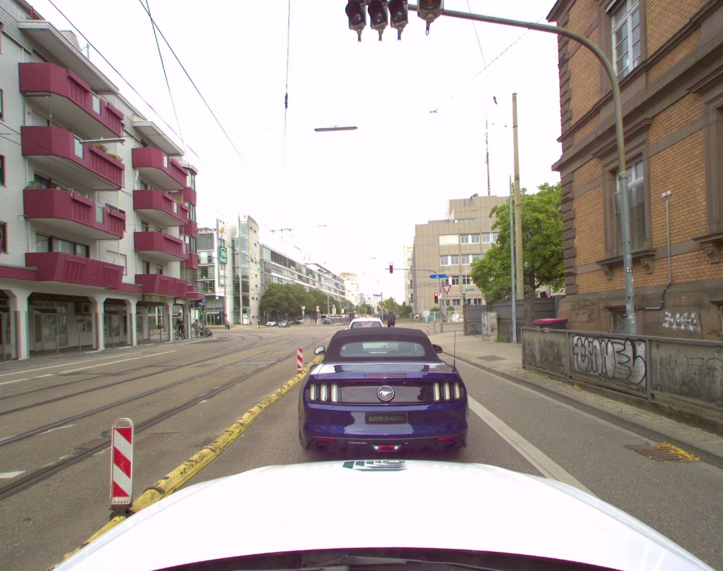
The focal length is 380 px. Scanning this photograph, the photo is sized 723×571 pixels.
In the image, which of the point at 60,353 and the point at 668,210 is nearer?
the point at 668,210

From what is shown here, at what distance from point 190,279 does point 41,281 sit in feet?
51.3

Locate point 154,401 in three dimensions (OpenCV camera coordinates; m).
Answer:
(-3.97, 2.22, 7.26)

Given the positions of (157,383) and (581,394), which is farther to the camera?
(157,383)

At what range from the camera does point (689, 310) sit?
754 centimetres

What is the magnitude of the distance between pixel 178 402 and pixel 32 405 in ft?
9.55

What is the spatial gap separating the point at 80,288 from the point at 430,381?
22924 mm

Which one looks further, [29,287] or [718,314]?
[29,287]

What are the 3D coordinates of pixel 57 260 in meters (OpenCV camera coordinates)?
(-13.43, -1.02, 17.32)

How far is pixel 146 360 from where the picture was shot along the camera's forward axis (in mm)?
15627

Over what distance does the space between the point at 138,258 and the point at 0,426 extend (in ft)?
75.2

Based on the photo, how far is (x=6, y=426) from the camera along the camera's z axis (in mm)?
5813

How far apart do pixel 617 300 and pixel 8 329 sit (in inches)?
1071

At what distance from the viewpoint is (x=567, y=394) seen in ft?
21.2

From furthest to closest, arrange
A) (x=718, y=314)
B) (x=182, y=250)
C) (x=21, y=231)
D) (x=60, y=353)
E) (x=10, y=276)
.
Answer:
1. (x=182, y=250)
2. (x=60, y=353)
3. (x=21, y=231)
4. (x=10, y=276)
5. (x=718, y=314)

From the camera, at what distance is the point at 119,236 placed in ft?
70.1

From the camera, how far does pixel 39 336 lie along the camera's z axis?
2216 centimetres

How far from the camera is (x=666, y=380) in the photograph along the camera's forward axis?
4.94m

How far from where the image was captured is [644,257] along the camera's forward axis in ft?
29.2

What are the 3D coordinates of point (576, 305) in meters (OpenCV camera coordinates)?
(6.57, 0.63, 11.51)

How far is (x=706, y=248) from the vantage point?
7.29 metres

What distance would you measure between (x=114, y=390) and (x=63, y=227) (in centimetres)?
1484

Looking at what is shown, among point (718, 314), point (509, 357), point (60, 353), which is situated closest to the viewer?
point (718, 314)
